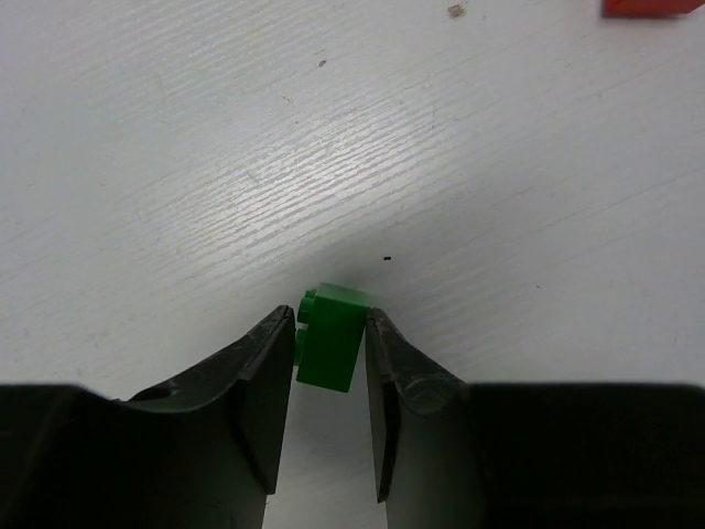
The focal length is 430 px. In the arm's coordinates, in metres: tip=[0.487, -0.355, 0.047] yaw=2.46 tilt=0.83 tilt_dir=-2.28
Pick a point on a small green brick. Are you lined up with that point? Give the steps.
Small green brick: pixel (332, 311)
Spot straight below the gripper: (328, 317)
Offset right in the image ~ 0.001 m
Offset up in the image ~ 0.002 m
Image right, in the arm's axes = (cos(yaw), sin(yaw)) = (cos(2.46), sin(2.46)) = (-0.777, 0.630)
Image up, in the arm's axes = (-sin(yaw), cos(yaw)) = (-0.630, -0.777)
Move = offset right * image right + offset up * image up = 0.001 * (-0.777, 0.630) + 0.002 * (-0.630, -0.777) = (-0.002, -0.001) m
Target = tip + move = (0.487, -0.355) + (-0.002, -0.001) = (0.485, -0.356) m
Length of the move = sqrt((-0.002)**2 + (-0.001)**2) = 0.002 m
Lined up (within 0.02 m)? 0.002 < 0.02, so yes
